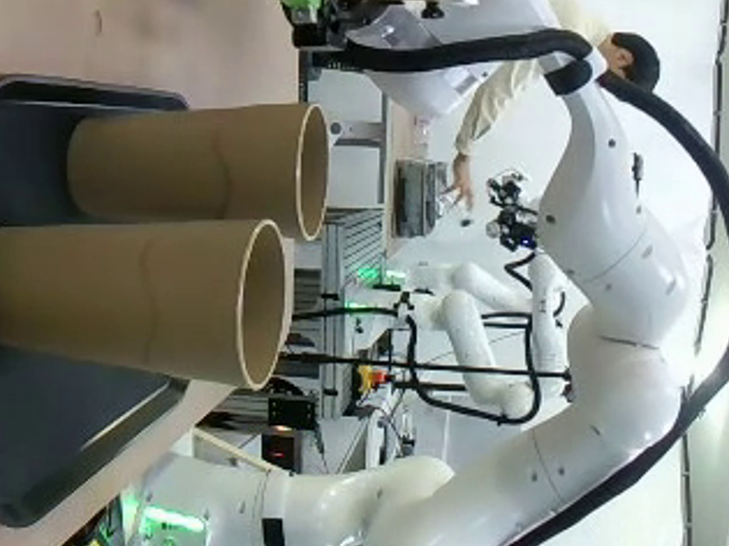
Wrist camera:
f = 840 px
1. How far away does pixel <183, 505> sit from the point where this was shot in centimetres? Leave out the unit.
97.7
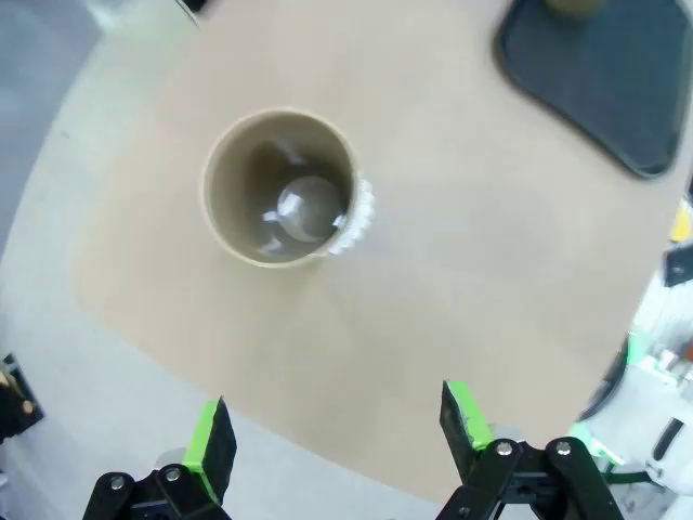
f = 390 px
2. How far away does pixel <24, 393> sit from the point where this was shot in centimetres? Leave out the unit.
129.5
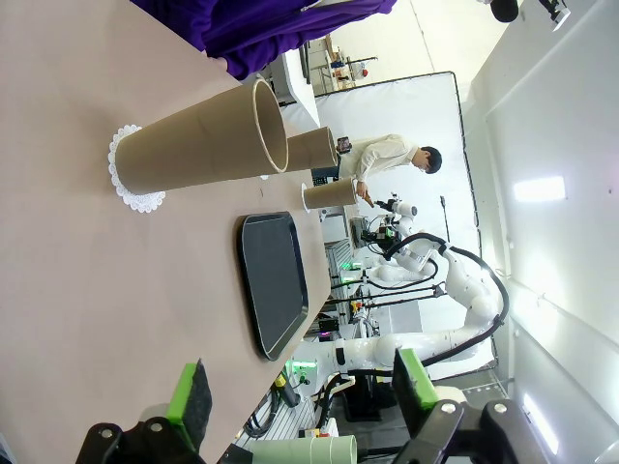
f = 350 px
3. How far away does pixel <567, 411> sit from the point where this was shot in centimetres? Leave out the unit.
215.5
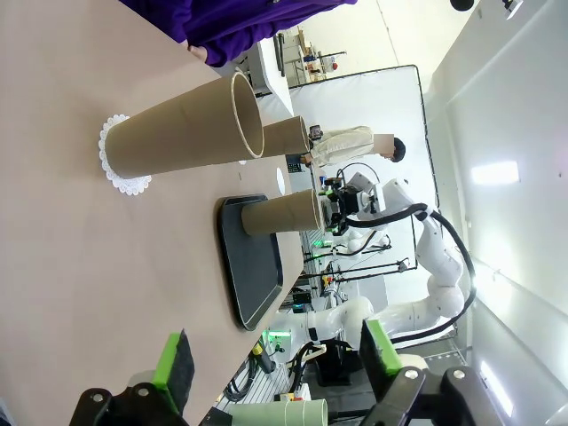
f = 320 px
4. How far away does pixel <477, 161> sit from the point where this was shot in centimetres? Leave out the unit.
301.2
